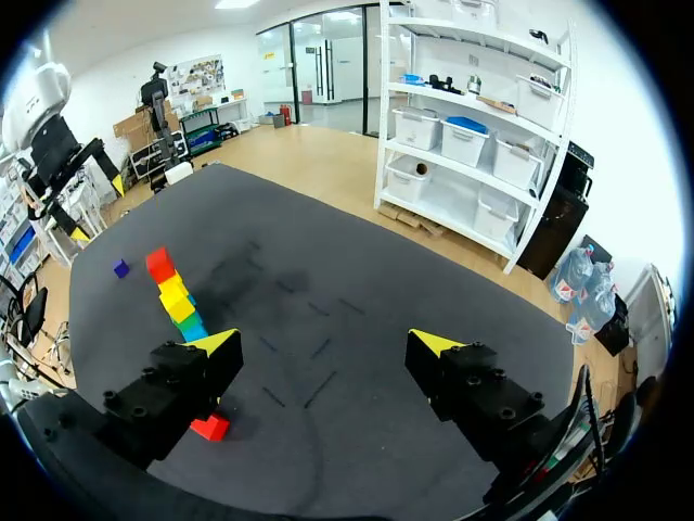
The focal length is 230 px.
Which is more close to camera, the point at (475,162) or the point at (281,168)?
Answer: The point at (475,162)
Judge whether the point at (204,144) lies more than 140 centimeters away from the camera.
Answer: Yes
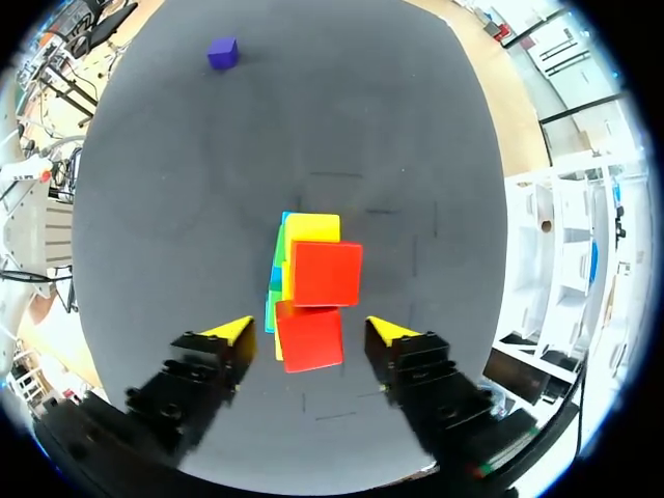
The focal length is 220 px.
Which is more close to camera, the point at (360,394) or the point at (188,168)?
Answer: The point at (188,168)
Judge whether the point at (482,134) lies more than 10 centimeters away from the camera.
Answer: Yes
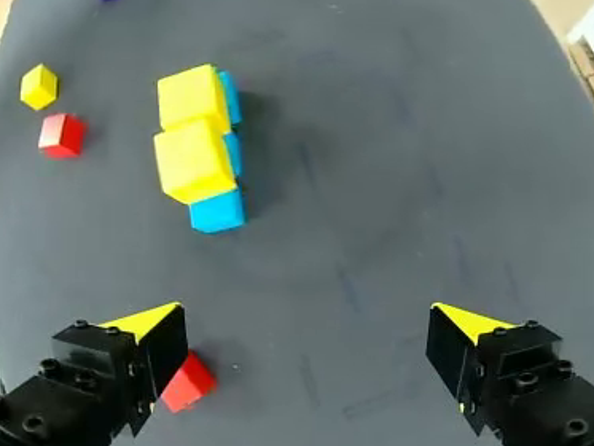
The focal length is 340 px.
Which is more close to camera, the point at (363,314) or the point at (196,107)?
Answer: The point at (196,107)
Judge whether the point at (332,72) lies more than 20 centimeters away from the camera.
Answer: Yes
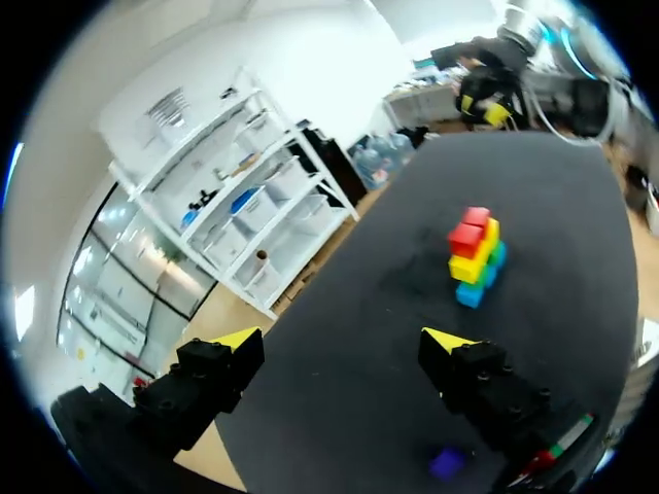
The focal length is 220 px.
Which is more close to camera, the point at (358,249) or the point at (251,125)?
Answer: The point at (358,249)
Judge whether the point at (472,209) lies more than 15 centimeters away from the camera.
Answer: Yes
